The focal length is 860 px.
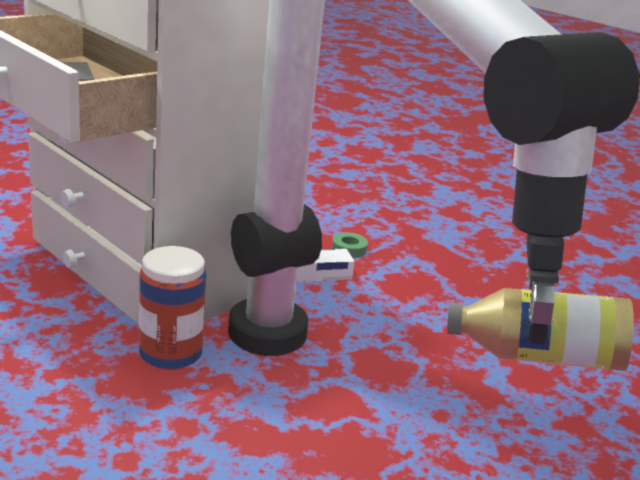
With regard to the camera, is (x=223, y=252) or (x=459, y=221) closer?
(x=223, y=252)

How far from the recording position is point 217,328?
1268mm

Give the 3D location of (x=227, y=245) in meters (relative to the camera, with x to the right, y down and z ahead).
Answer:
(-0.135, 0.008, 1.255)

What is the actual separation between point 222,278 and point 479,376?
40.0cm

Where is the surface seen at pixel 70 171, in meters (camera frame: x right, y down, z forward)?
(-0.369, -0.101, 1.274)

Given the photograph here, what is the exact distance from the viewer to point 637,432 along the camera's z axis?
1.149m

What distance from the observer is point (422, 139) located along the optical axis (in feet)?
6.956

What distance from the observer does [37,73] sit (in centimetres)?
104.6

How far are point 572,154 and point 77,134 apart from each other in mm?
590

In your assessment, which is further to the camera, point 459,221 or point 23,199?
point 459,221

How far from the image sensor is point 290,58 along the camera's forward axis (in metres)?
1.049

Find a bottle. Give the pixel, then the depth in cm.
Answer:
(568, 336), 77.4 cm

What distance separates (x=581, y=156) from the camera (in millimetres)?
726

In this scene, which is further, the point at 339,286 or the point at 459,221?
the point at 459,221

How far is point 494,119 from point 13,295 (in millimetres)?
842

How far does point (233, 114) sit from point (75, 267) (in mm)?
382

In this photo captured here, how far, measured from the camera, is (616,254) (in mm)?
1642

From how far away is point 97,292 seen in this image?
132.3cm
